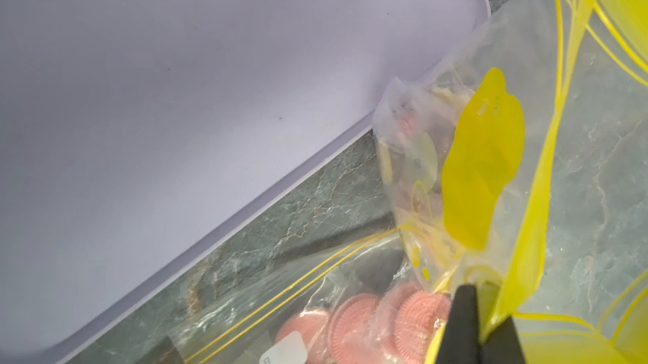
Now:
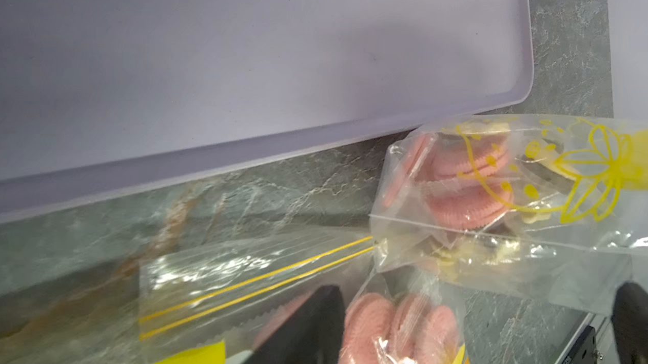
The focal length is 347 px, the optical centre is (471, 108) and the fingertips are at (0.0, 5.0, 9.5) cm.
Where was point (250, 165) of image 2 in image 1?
[217, 246]
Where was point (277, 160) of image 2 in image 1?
[236, 233]
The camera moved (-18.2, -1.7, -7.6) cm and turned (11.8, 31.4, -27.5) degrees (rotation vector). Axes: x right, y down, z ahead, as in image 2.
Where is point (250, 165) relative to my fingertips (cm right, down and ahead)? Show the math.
Same point in image 1: (217, 246)
Lens distortion: small
Without the rotation = (217, 246) rotated by (-11.8, -31.4, 27.5) degrees = (-655, 153)
Disparity in x = -655 - 250 = -905 px
Pixels from centre = -655 - 471 = -1126 px
Depth = (focal length × move right - pixels from centre × move ahead) / disparity = (347 × (-18.2) - (-1126) × (-7.6)) / (-905) = (-6315.4 - 8557.6) / (-905) = -14873 / (-905) = 16.4 cm
Right of the camera = (x - centre x) × depth / focal length = (250 - 471) × 16.4 / 347 = -10.4 cm
Down from the camera = (y - centre y) × depth / focal length = (165 - 108) × 16.4 / 347 = 2.7 cm
From the fingertips = (right, down, depth) - fingertips = (-10.4, 2.7, 16.4) - (0.0, 5.0, 9.5) = (-10.4, -2.3, 6.9) cm
Between the fingers? no
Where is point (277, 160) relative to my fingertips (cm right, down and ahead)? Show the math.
Same point in image 1: (236, 233)
Lens distortion: small
Without the rotation = (236, 233) rotated by (-11.8, -31.4, 27.5) degrees = (-512, 144)
Disparity in x = -512 - 277 = -789 px
Pixels from centre = -512 - 471 = -983 px
Depth = (focal length × move right - pixels from centre × move ahead) / disparity = (347 × (-18.2) - (-983) × (-7.6)) / (-789) = (-6315.4 - 7470.8) / (-789) = -13786.2 / (-789) = 17.5 cm
Right of the camera ≈ -9.8 cm
Down from the camera ≈ 2.4 cm
From the fingertips = (right, down, depth) - fingertips = (-9.8, 2.4, 17.5) - (0.0, 5.0, 9.5) = (-9.8, -2.6, 8.0) cm
Between the fingers? no
